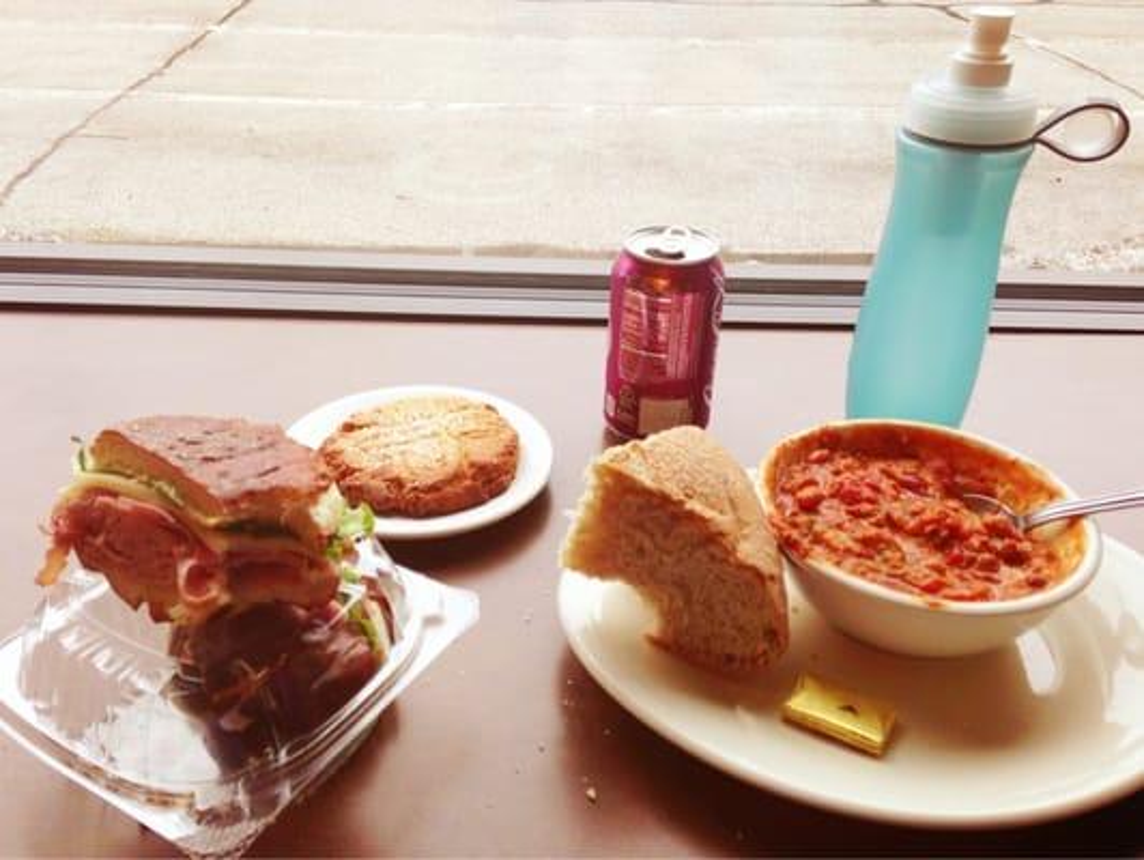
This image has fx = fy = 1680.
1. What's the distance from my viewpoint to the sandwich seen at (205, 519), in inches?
Around 27.3 in
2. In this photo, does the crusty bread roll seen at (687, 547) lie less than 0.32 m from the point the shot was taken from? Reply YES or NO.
NO
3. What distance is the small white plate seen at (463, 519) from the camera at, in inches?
Around 33.7 in
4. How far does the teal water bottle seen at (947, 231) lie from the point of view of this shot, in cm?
Around 88.9 cm
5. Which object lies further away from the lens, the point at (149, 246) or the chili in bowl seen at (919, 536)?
The point at (149, 246)
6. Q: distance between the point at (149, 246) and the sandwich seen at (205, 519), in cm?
Around 51.1 cm
